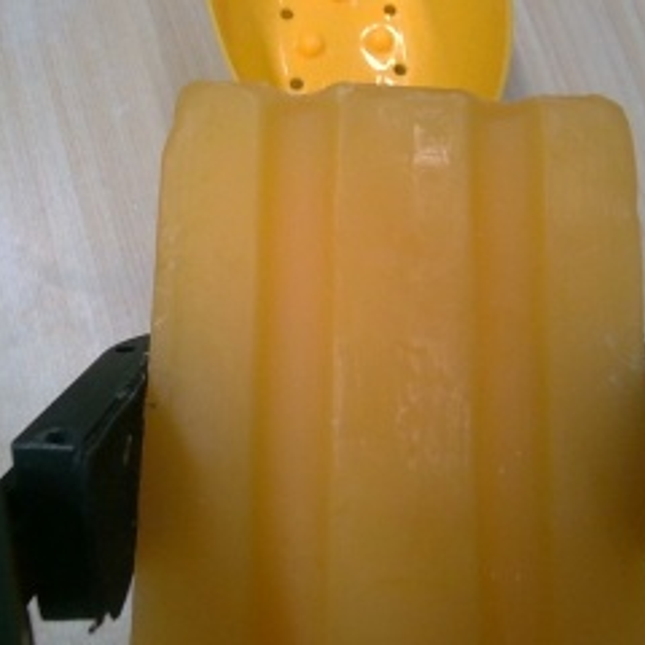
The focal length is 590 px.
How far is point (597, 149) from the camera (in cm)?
8.0
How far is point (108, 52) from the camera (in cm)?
19.9
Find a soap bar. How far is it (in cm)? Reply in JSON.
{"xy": [396, 463], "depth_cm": 7.3}
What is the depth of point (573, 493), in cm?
7.4
